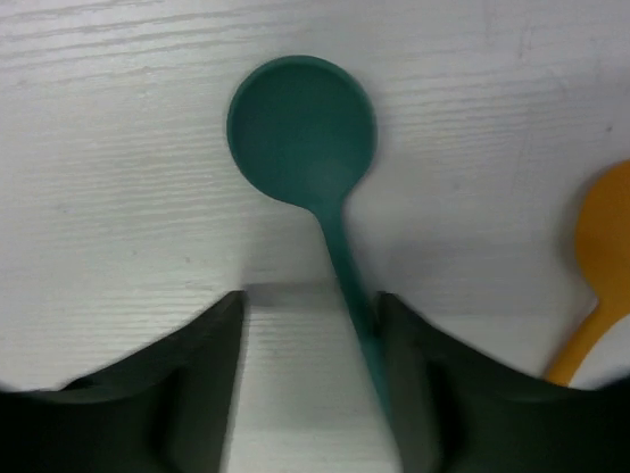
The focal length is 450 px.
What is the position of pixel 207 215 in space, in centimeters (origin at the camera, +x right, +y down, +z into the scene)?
(-3.5, -0.7, 14.4)

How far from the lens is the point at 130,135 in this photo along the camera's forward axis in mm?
137

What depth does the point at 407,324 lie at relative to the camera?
108mm

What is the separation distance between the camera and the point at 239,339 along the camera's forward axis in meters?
0.133

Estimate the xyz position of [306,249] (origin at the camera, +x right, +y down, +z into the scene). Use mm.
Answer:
(-3, 4, 146)

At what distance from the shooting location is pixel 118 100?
13.4 cm

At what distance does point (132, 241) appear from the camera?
0.148m

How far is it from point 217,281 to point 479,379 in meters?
0.098

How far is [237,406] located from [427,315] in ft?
0.258

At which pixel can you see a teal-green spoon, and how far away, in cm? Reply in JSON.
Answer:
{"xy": [301, 127], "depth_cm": 12.3}

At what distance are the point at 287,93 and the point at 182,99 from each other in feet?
0.114

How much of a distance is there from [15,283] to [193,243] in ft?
0.223

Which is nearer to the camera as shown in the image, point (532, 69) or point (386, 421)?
point (532, 69)

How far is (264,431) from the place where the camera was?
0.561 feet

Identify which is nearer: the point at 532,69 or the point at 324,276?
the point at 532,69

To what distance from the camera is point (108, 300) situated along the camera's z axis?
0.511 ft

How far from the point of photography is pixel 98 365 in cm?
16.5

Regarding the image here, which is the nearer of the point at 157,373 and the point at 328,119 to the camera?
the point at 157,373
